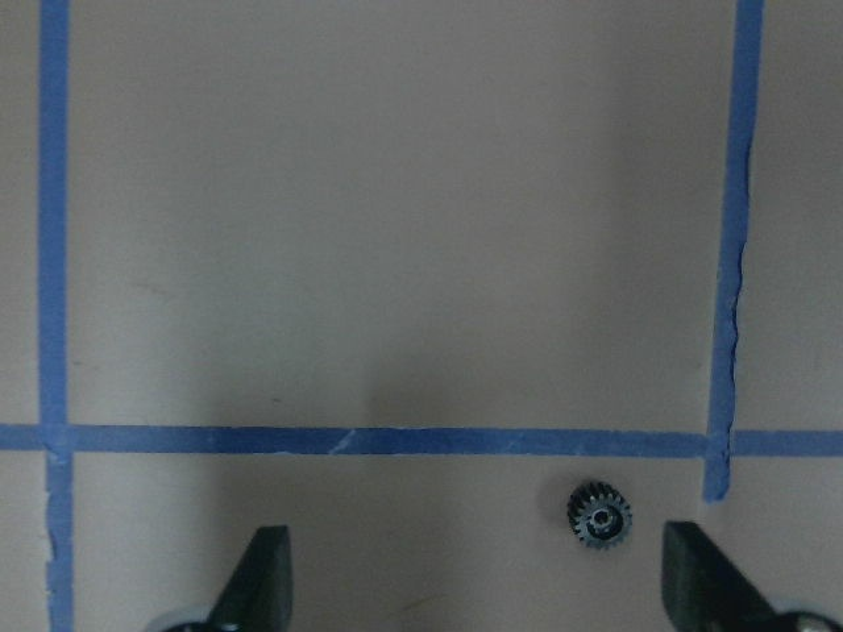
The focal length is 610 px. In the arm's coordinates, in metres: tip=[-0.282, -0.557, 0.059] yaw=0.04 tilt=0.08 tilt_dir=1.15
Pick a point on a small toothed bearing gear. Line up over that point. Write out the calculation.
Small toothed bearing gear: at (598, 510)
Spot straight below the gripper: (454, 465)
Error right in the image ≈ 0.052 m
Error up in the image ≈ -0.017 m
Image right, in the arm's axes = (cos(yaw), sin(yaw)) = (cos(0.04), sin(0.04)) = (0.999, 0.040)
Image up, in the arm's axes = (-sin(yaw), cos(yaw)) = (-0.040, 0.999)
Move = error right × image right + error up × image up = 0.052 × (0.999, 0.040) + (-0.017) × (-0.040, 0.999) = (0.053, -0.015) m
Target = tip + move = (-0.282, -0.557) + (0.053, -0.015) = (-0.229, -0.572) m
Distance to move = √(0.053² + (-0.015)²) = 0.055 m
Lined up already (within 0.02 m)? 0.055 ≥ 0.02, so no
